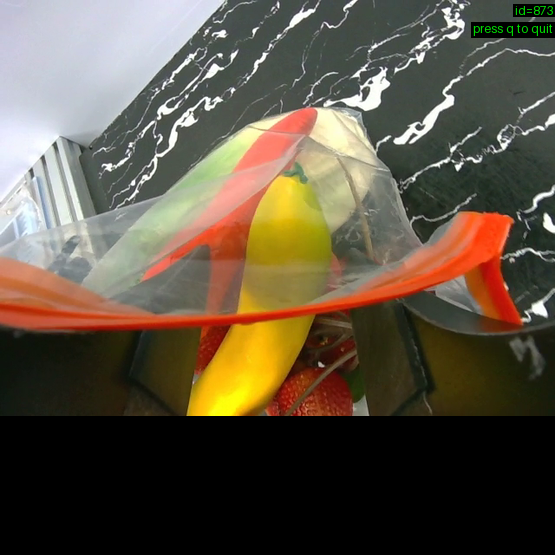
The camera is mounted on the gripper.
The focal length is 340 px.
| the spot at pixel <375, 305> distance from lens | 9.9 centimetres |
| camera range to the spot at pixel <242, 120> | 33.8 centimetres |
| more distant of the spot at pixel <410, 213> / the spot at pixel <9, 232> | the spot at pixel <9, 232> |
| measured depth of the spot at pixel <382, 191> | 24.2 centimetres |
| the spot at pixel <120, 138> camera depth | 42.5 centimetres |
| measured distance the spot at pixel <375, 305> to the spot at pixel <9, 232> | 57.4 centimetres |
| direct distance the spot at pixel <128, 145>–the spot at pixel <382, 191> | 31.7 centimetres |
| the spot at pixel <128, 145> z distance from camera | 41.3 centimetres |
